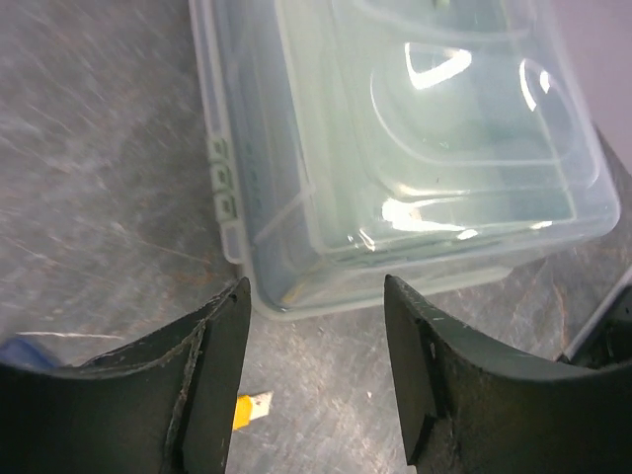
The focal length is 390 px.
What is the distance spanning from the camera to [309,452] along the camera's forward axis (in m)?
0.33

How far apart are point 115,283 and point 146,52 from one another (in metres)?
0.22

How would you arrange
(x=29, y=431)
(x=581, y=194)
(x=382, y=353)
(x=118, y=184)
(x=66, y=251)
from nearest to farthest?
(x=29, y=431)
(x=581, y=194)
(x=66, y=251)
(x=118, y=184)
(x=382, y=353)

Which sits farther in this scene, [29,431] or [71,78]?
[71,78]

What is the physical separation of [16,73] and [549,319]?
59.7 centimetres

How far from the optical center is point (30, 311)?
0.28 metres

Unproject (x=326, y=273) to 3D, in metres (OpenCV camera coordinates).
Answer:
(0.002, 0.017, 0.184)

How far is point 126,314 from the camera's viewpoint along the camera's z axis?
303 mm

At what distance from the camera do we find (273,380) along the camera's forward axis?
330 mm

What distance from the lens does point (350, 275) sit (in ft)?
0.63

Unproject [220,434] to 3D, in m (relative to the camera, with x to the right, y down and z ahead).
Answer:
(-0.028, 0.055, 0.107)

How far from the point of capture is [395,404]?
36.4 cm

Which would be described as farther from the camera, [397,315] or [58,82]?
[58,82]

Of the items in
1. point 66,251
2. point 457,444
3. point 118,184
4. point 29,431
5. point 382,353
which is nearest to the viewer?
point 29,431

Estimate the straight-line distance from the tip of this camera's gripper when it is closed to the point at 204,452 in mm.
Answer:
70

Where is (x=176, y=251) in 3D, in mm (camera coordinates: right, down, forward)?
(-124, 11, 329)

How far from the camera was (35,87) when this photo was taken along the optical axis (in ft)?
1.06

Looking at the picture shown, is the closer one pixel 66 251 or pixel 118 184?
pixel 66 251

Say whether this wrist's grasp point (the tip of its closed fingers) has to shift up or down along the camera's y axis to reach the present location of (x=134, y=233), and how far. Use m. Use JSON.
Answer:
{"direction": "up", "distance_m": 0.023}

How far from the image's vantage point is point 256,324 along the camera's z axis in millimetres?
337

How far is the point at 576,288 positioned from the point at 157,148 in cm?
51.7

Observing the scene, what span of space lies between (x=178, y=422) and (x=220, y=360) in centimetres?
3.0

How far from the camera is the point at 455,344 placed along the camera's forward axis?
0.277 ft

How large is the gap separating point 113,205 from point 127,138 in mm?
64

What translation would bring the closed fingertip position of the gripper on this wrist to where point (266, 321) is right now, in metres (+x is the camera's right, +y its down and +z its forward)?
(-0.047, 0.054, 0.191)

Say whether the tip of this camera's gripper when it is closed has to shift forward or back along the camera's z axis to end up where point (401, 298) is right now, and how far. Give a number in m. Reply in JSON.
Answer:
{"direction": "back", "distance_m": 0.030}

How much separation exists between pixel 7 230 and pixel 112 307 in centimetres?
9.5
